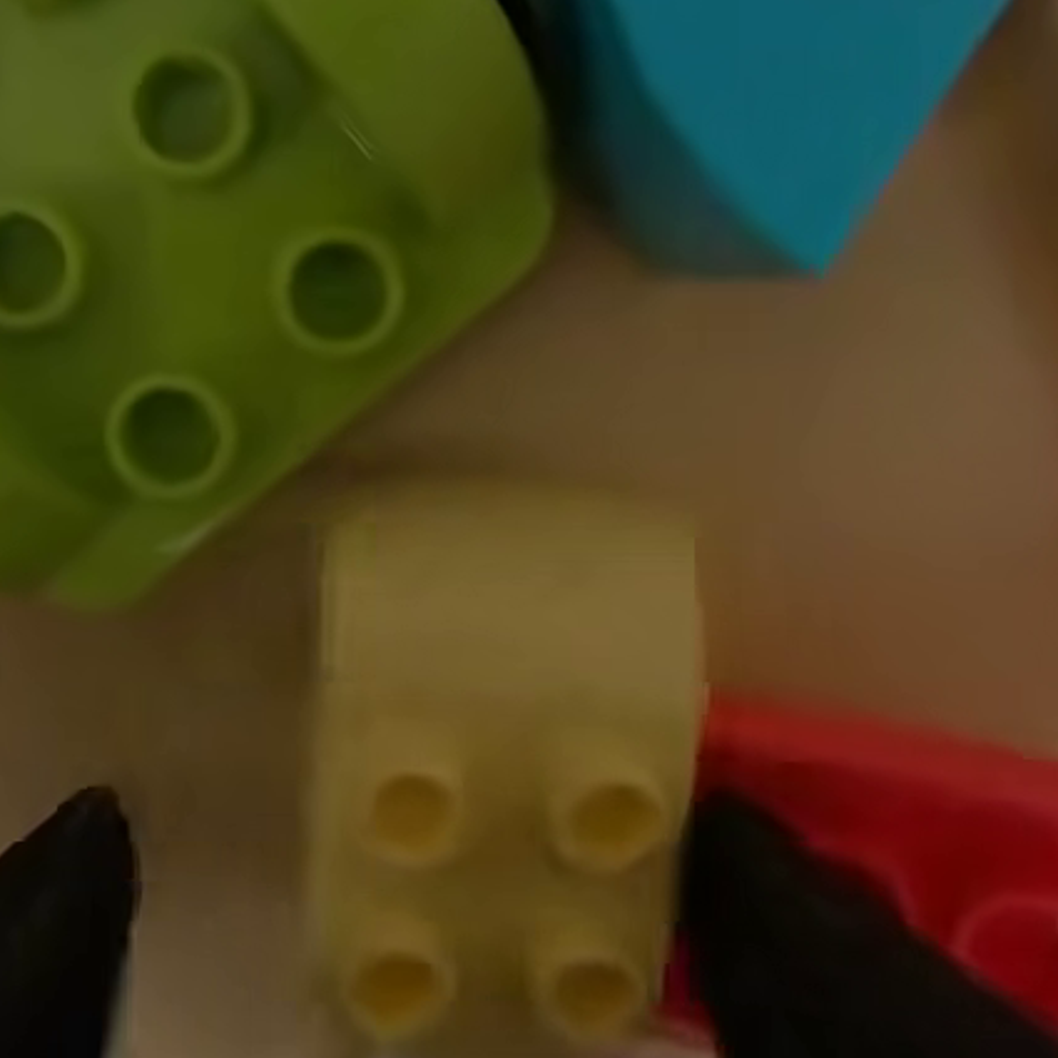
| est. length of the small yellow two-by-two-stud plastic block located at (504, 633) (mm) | 50 |
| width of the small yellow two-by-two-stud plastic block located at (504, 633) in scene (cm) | 3.2 |
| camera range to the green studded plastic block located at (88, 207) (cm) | 7.1 |
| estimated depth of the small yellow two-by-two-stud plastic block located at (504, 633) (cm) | 7.9 |
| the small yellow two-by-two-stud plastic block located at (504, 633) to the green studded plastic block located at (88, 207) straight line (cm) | 4.6 |
